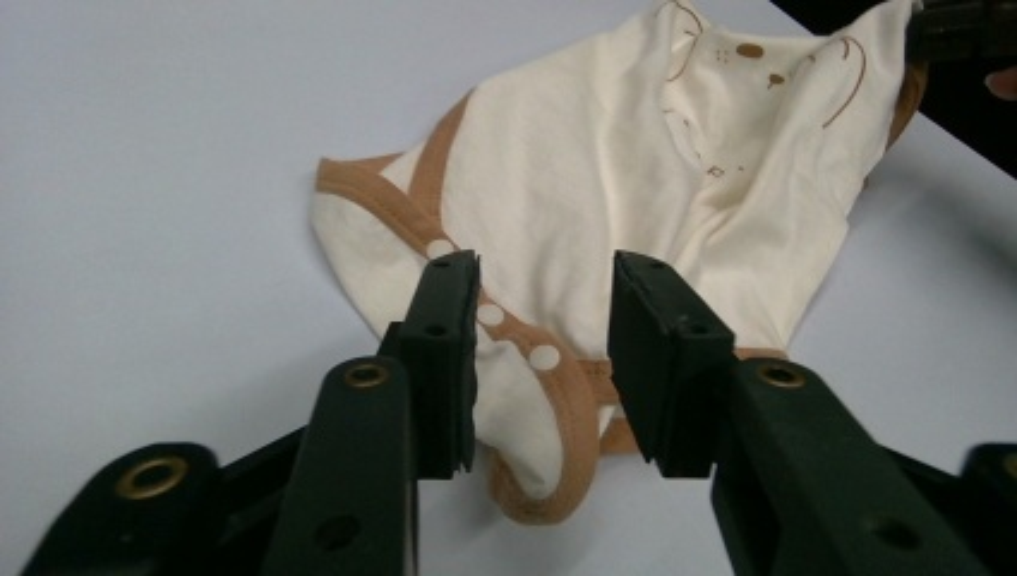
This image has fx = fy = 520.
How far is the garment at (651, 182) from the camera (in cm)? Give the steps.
Real span ≈ 16.3 cm
Edge pixels: (558, 53), (773, 350)
Span in the image = √((773 − 558)² + (350 − 53)²) = 367 px
Depth = focal length × real span ÷ span in the image = 520 × 16.3 ÷ 367 = 23.1 cm
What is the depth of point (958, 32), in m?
0.239
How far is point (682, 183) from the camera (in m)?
0.213
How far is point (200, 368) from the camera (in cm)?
14.0
